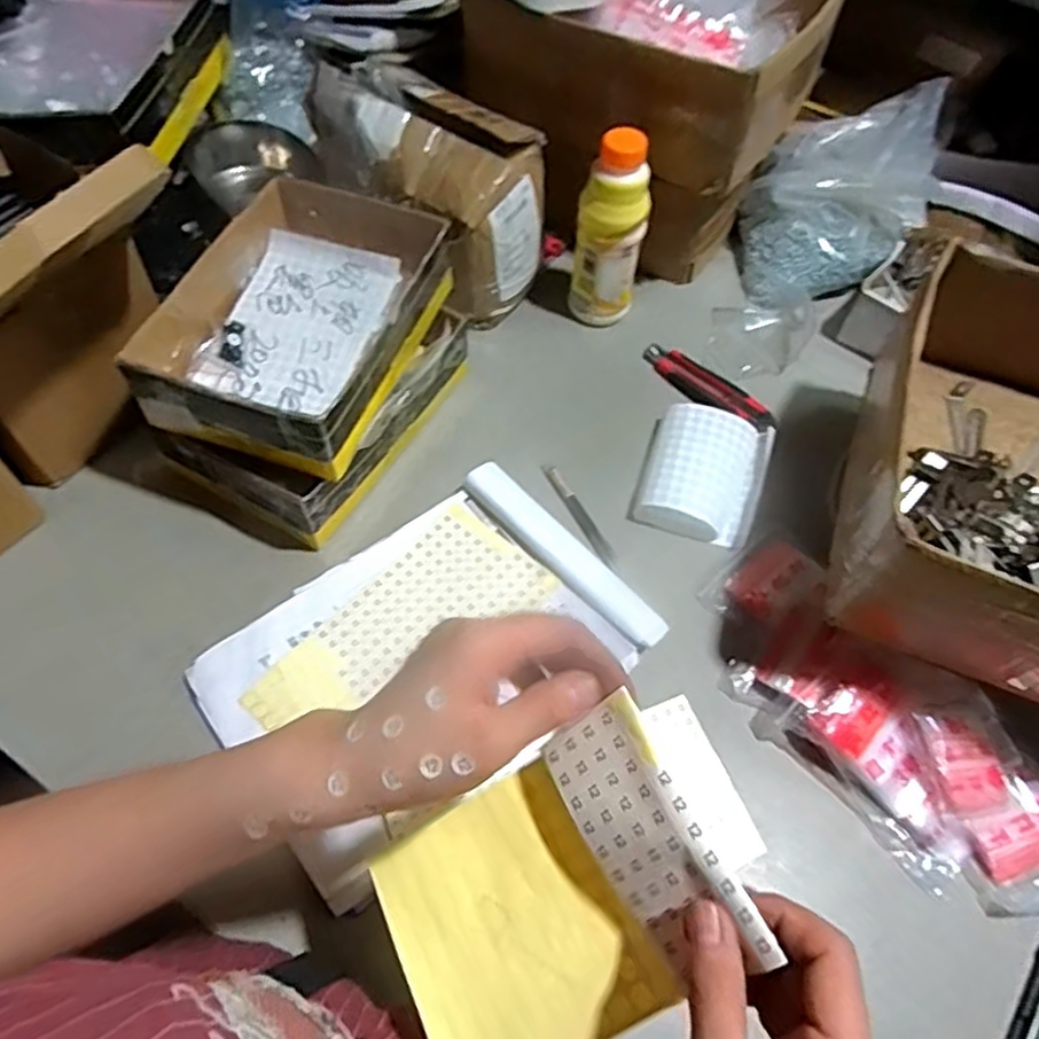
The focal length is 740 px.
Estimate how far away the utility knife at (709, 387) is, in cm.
75.8
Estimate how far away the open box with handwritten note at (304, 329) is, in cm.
63.3
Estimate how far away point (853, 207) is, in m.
0.74
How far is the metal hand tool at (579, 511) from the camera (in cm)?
67.2
